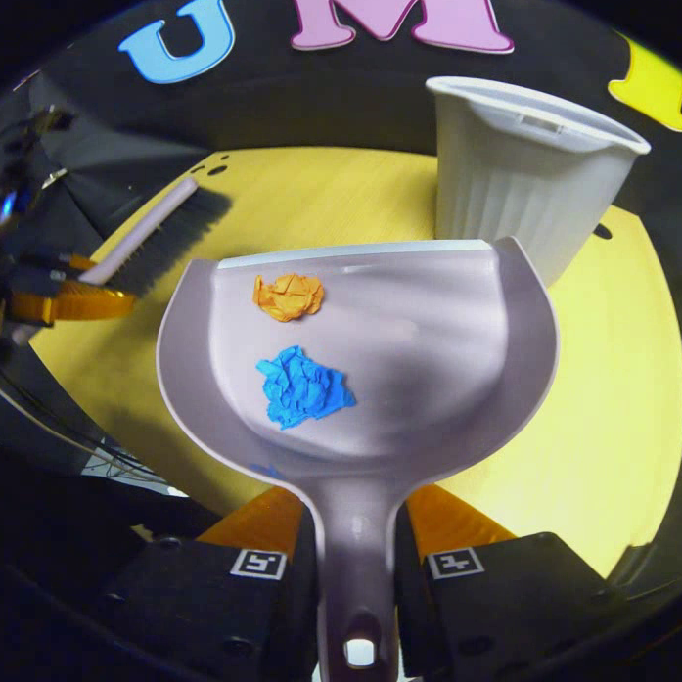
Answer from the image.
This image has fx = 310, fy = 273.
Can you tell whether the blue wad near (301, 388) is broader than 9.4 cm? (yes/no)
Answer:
no
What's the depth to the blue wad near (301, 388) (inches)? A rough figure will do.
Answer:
About 6 in from the camera.
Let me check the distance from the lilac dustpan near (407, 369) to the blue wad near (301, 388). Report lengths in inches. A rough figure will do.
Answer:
roughly 2 in
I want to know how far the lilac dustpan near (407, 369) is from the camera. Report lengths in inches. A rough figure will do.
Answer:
Approximately 6 in.
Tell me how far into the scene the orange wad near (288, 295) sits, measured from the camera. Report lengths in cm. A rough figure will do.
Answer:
The camera is 17 cm from the orange wad near (288, 295).
